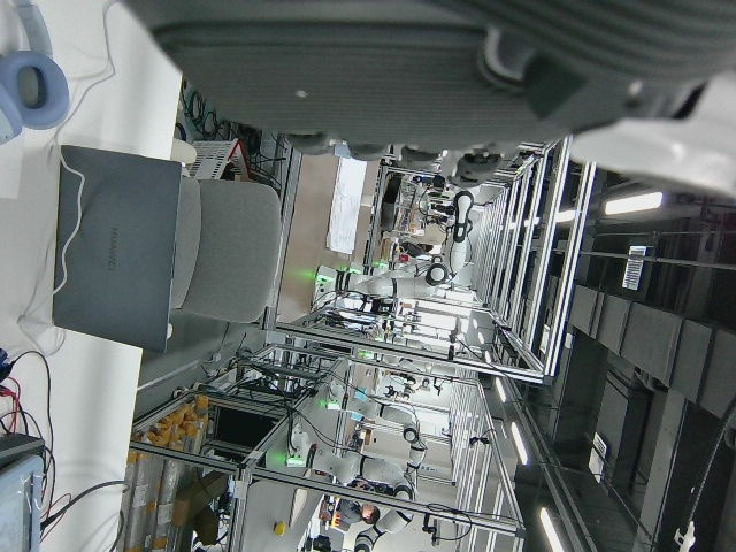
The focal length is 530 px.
Prompt: Looking at this photo, what's the depth of pixel column 24, row 501? Roughly is fine.
Response: 778 millimeters.

Prompt: For the log: distance between pixel column 9, row 380 and pixel column 718, row 77? Roughly is fine.
Response: 1014 millimeters.

Prompt: Which is farther away in this picture, pixel column 690, row 132 or pixel column 9, row 380?
Response: Pixel column 9, row 380.

Prompt: Of pixel column 265, row 120 and pixel column 718, row 77, which is a longer way from the camera?
Response: Pixel column 265, row 120.

Prompt: Estimate depth: pixel column 182, row 27. Roughly is fine.
Response: 89 millimeters.

